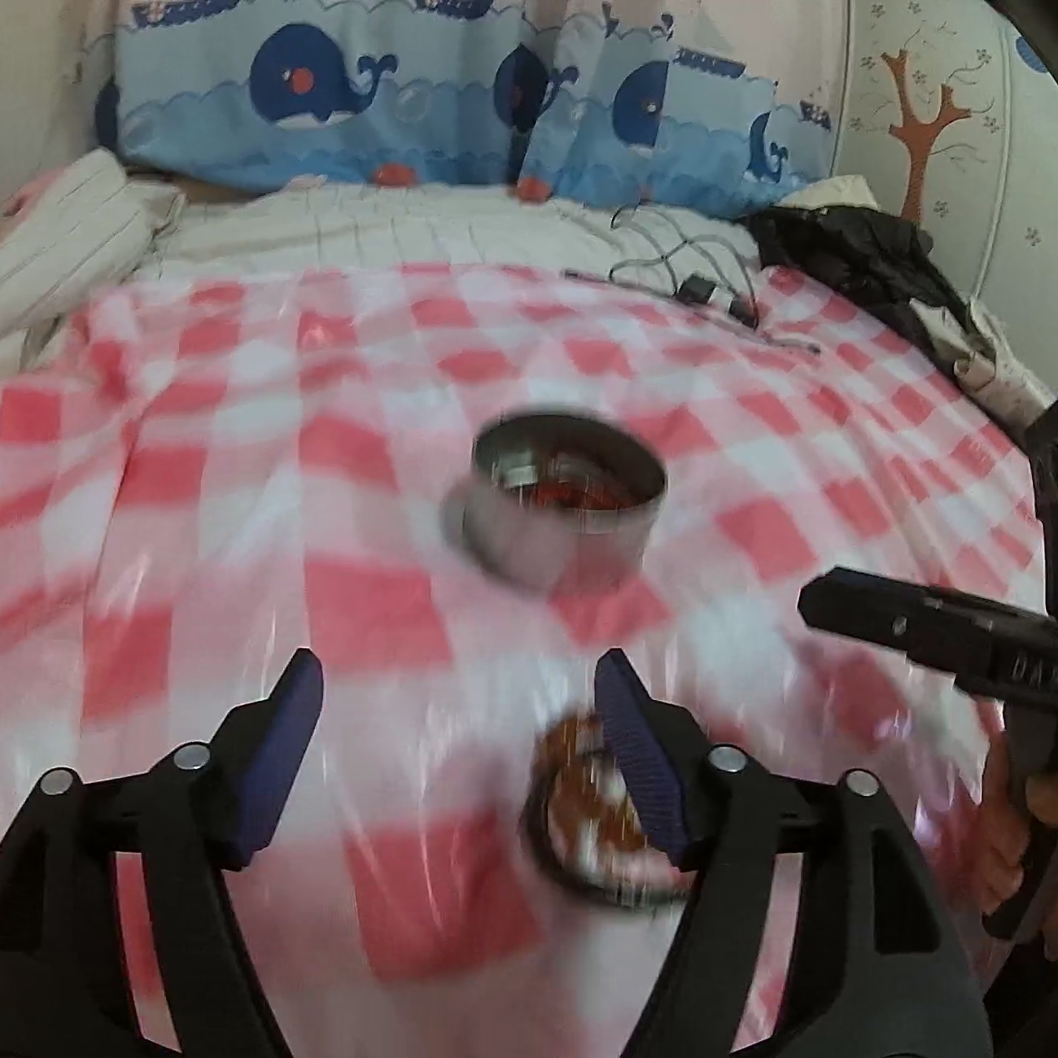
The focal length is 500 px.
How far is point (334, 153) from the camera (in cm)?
74.4
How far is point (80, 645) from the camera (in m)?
0.165
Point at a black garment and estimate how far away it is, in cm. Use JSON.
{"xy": [823, 244], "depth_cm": 56.9}
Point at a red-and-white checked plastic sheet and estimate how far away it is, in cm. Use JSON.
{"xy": [99, 556], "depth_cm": 18.9}
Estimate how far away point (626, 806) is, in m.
0.146
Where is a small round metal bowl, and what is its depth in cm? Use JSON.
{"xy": [565, 497], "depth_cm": 27.9}
